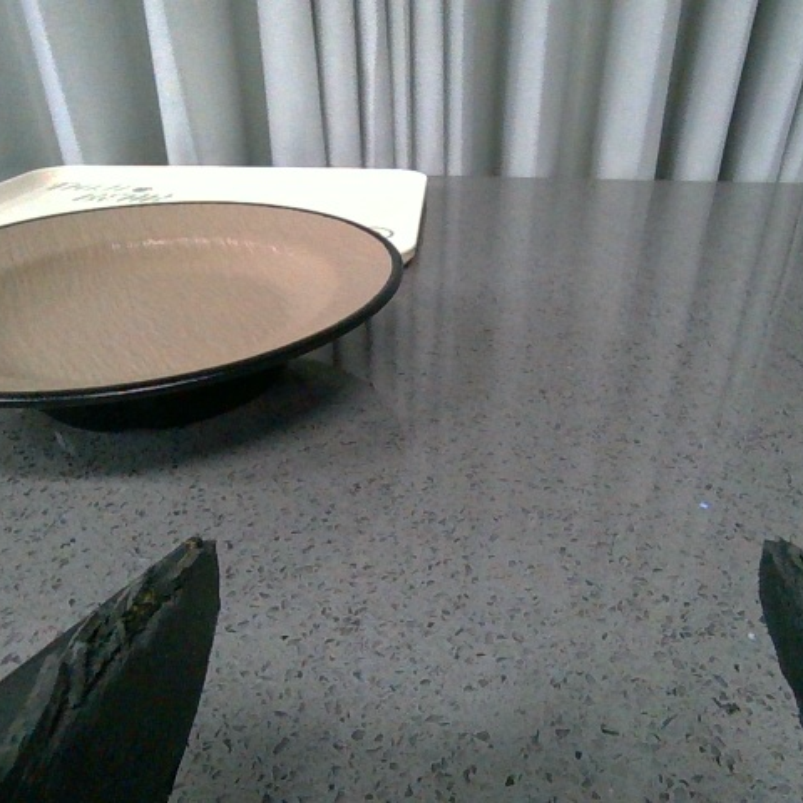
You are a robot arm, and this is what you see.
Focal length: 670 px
Operator: Is the plate at pixel x=121, y=301 less than 50 centimetres away from the gripper tips or not?
Robot: Yes.
